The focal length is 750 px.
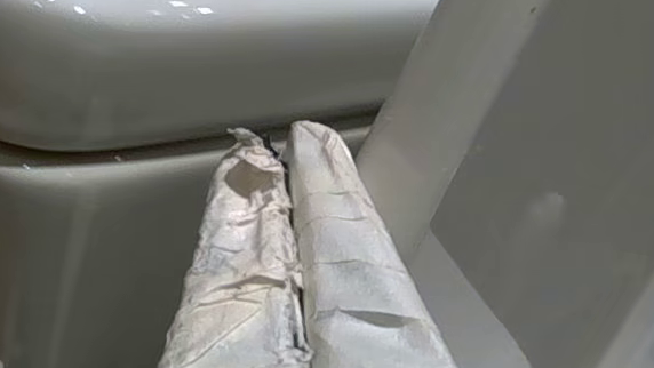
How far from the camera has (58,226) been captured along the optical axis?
0.144 metres

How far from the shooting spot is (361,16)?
15.9 centimetres

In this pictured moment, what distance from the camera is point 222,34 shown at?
0.442ft

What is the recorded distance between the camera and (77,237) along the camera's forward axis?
0.146 metres
